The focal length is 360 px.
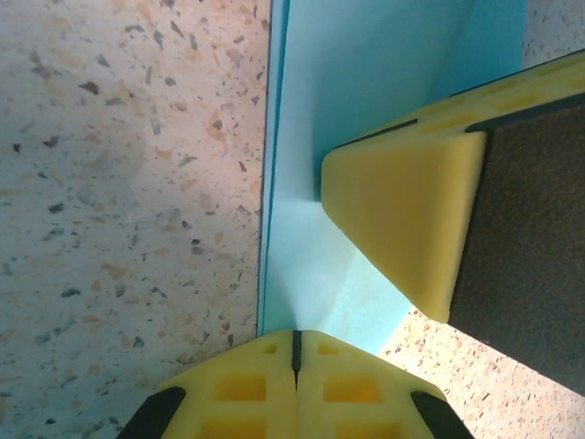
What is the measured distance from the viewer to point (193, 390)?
6.2 centimetres

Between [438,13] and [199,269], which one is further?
[438,13]

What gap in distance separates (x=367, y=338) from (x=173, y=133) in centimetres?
8.2

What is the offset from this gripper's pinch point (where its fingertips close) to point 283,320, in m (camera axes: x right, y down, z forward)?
(-0.003, -0.008, -0.002)

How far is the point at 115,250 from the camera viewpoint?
0.068 m

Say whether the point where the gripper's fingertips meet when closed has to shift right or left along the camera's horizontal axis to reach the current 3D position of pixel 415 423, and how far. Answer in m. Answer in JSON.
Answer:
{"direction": "right", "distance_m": 0.017}

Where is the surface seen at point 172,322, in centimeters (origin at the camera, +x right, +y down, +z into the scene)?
(-2.6, 2.2, 7.6)

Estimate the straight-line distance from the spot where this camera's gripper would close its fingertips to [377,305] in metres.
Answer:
0.031

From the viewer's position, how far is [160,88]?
2.60 inches

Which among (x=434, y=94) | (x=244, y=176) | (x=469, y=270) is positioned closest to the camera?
(x=469, y=270)

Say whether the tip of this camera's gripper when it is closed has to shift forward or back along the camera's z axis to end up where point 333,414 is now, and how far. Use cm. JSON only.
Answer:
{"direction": "back", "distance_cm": 3.8}

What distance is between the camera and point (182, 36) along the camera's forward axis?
0.066 m

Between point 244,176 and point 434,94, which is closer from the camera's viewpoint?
point 244,176

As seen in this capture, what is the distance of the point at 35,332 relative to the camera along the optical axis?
0.063m

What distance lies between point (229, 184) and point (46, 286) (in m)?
0.039

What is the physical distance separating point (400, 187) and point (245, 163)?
34mm

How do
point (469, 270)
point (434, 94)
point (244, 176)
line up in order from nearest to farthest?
point (469, 270) < point (244, 176) < point (434, 94)

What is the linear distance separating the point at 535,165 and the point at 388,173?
0.073 ft

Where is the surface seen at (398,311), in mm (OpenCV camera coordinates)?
(35, 30, 116)

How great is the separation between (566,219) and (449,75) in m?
0.073

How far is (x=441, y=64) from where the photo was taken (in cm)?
10.3

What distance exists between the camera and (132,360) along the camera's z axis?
73mm

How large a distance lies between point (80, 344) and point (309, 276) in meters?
0.052

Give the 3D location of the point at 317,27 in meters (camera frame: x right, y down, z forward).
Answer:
(0.006, -0.043, 0.080)

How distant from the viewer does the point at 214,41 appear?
6.9 cm

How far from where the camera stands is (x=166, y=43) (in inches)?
2.56

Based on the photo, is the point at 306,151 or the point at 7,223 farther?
the point at 306,151
